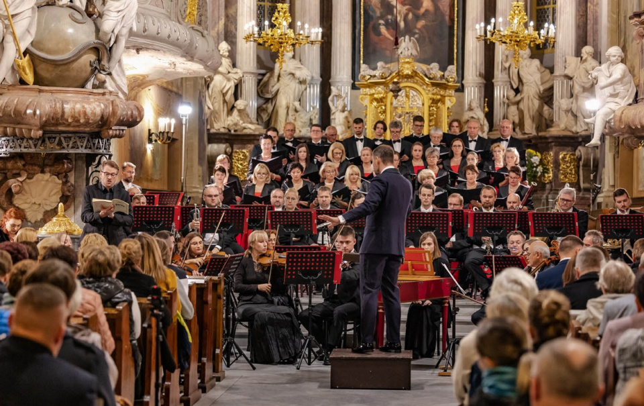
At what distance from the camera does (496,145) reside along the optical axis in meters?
15.9

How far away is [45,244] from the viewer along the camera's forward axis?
708 centimetres

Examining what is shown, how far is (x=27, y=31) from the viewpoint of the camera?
11.0m

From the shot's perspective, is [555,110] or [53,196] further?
[555,110]

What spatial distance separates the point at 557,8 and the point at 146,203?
1192 centimetres

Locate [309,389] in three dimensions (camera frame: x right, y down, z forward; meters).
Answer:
(-0.11, 1.61, 8.62)

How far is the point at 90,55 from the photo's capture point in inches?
451

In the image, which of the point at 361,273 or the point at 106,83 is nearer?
the point at 361,273

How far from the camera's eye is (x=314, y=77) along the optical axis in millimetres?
21531

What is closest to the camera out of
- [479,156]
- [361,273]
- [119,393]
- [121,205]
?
[119,393]

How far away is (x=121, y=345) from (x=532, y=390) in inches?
128

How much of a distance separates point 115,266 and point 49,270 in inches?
62.9

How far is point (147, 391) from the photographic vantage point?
6.49 m

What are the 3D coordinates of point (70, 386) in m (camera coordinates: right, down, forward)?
(-0.94, 0.69, 3.72)

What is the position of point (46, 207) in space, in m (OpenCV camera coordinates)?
(-3.29, 0.05, 11.90)

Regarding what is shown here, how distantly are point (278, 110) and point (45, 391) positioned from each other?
17684 millimetres

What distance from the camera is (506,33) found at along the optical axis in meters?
19.2

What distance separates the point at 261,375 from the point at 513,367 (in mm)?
6027

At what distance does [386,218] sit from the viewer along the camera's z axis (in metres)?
8.52

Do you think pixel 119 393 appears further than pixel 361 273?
No

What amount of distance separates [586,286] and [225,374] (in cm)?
398

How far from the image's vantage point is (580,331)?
5844 millimetres

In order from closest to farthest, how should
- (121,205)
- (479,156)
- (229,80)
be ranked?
(121,205)
(479,156)
(229,80)
